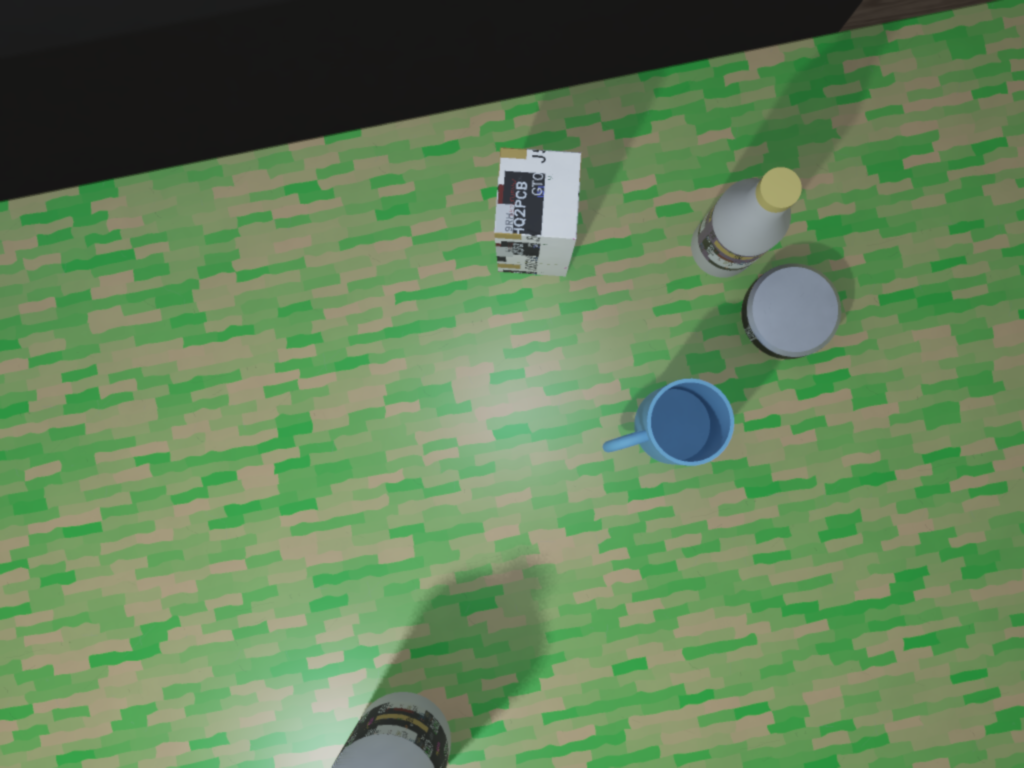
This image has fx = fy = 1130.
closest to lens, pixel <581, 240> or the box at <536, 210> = the box at <536, 210>
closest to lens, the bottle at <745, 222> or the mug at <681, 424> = the bottle
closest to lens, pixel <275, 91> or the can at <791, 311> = the can at <791, 311>
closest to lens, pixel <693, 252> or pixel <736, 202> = pixel <736, 202>
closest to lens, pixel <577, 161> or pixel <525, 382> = pixel <577, 161>
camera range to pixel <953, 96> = 42 inches
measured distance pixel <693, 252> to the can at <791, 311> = 4 inches
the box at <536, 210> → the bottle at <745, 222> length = 6 inches
